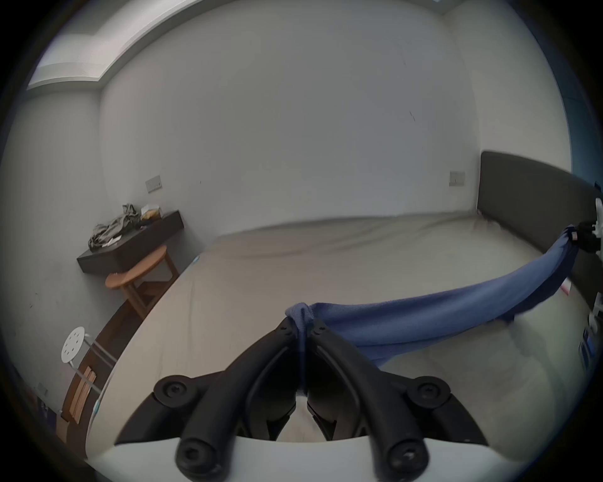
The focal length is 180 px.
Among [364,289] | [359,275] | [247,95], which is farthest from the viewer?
[247,95]

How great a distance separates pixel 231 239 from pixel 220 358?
0.676 metres

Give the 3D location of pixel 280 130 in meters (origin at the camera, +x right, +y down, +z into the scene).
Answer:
(-0.114, -0.606, 0.844)

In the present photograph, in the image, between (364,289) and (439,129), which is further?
(439,129)

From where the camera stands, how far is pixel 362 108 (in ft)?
2.507

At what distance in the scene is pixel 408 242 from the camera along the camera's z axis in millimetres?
712

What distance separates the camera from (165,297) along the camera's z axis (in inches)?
20.85

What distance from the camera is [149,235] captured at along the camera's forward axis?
31.31 inches

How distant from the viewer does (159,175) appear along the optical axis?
94.0cm

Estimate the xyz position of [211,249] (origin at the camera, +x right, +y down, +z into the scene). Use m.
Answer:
(-0.463, 0.040, 0.837)

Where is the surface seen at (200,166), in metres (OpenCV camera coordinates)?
(-0.630, -0.467, 0.933)

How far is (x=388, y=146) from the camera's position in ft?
2.812

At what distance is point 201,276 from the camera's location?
0.641 meters

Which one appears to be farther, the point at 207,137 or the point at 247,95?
the point at 207,137

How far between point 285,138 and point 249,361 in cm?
101.3

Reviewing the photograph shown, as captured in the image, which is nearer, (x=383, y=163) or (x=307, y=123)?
(x=307, y=123)

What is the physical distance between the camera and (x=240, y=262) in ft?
2.345

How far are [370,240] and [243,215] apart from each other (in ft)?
2.513

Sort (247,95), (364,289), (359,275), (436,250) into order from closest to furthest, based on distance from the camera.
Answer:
(364,289), (359,275), (436,250), (247,95)

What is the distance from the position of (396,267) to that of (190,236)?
1309 mm

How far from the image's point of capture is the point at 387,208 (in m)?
1.041

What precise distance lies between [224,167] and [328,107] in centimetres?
68.9

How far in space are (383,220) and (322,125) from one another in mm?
627
